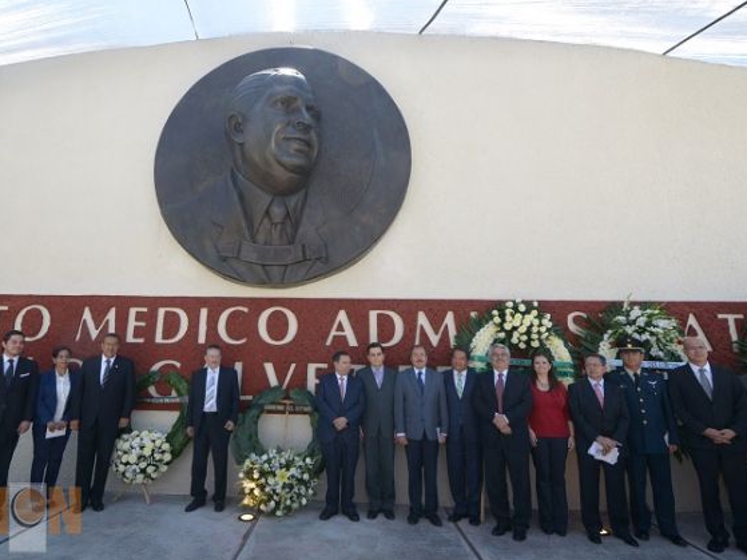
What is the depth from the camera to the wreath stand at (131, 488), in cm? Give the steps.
Edges: (112, 499), (150, 502)
Real size parallel to the image plane ≈ 34.6 cm
Size in the image = sqrt((150 - 112)^2 + (502 - 499)^2) = 38 px
Focal length ≈ 490 px
Distance = focal length * real size / size in the image = 490 * 34.6 / 38 = 446.2 cm
